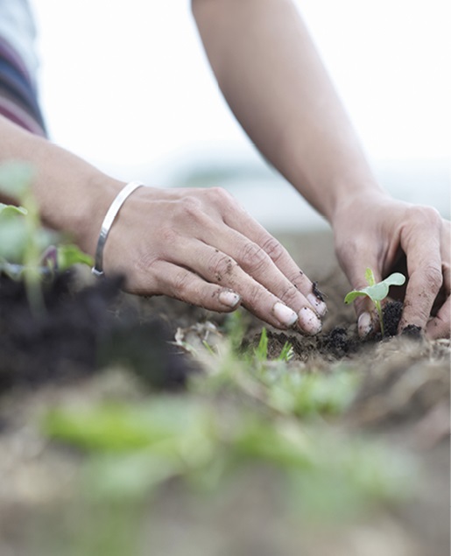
### Which is nearest the camera out of the green sprout near [377, 291] and point [170, 370]?
Point [170, 370]

### I'd like to know the distance between the silver bangle bracelet near [109, 223] and the green sprout near [377, 291]. I need it in centimetres. No need to be exact.
About 18 cm

### Can you see whether the silver bangle bracelet or point [271, 45] is farther from the camera?
Point [271, 45]

### depth from camera for point [369, 204]
I need it in centimetres. No need to be exact.
About 68 cm

